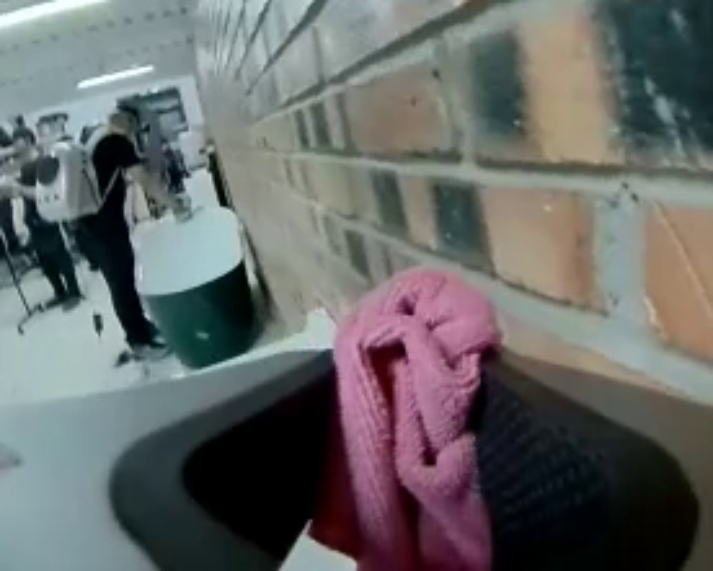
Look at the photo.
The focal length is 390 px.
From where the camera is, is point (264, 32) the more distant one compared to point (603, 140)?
Yes.
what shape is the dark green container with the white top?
It's a rounded tub shape with an oval top.
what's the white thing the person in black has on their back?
a backpack
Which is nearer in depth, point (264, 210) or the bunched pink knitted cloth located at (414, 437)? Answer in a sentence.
Of point (264, 210) and the bunched pink knitted cloth located at (414, 437), nearest the camera position is the bunched pink knitted cloth located at (414, 437).
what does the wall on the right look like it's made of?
brick and mortar
